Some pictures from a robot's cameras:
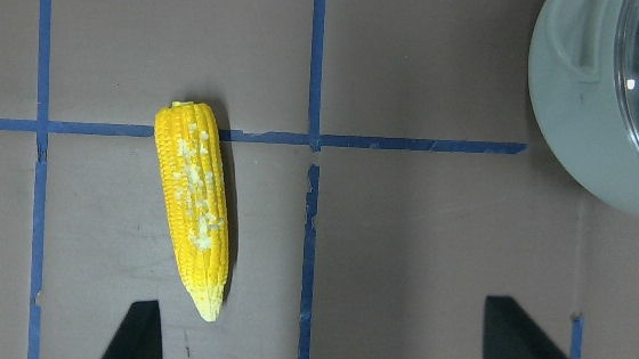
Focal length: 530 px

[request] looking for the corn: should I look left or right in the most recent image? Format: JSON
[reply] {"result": "left"}
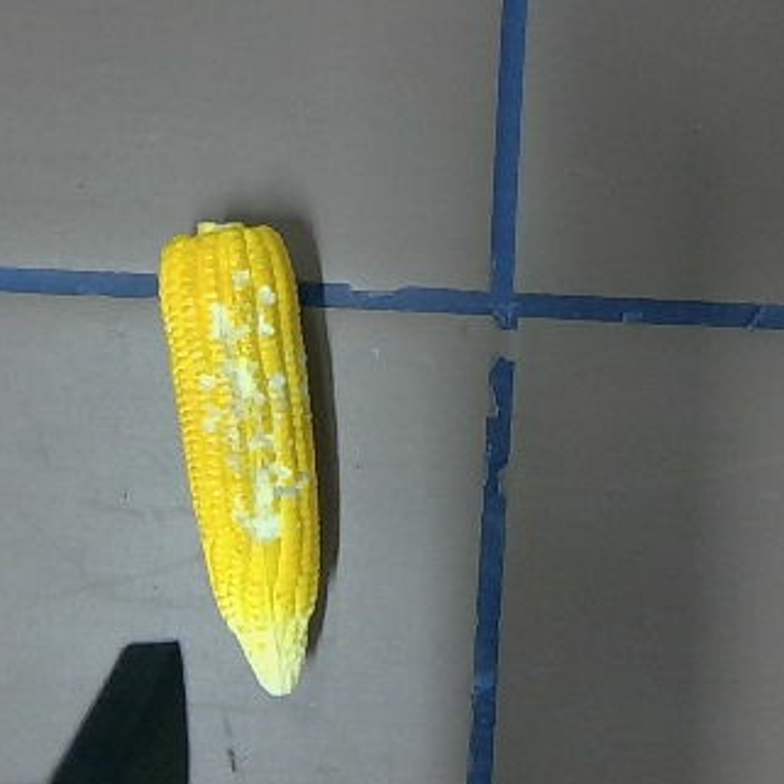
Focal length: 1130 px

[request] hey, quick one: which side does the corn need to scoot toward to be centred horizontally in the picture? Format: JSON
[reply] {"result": "right"}
